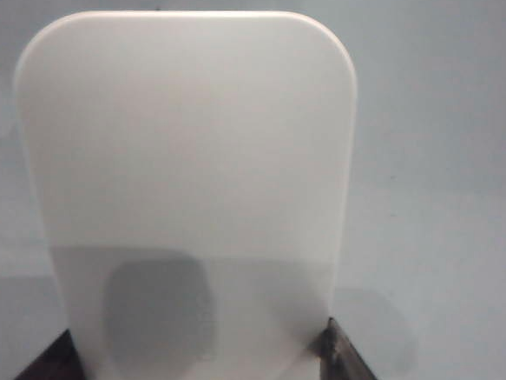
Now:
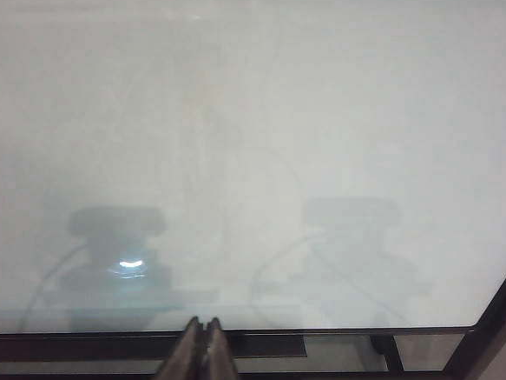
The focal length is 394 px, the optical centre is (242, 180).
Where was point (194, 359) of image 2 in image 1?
on the gripper
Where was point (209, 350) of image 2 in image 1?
on the gripper
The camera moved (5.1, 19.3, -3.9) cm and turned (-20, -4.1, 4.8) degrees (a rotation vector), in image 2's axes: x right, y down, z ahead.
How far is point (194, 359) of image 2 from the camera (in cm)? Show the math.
Same point in image 1: it moves with the camera, so can't triangulate
Depth: about 8.3 cm
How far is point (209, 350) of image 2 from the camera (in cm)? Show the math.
Same point in image 1: it moves with the camera, so can't triangulate
Depth: about 8.4 cm
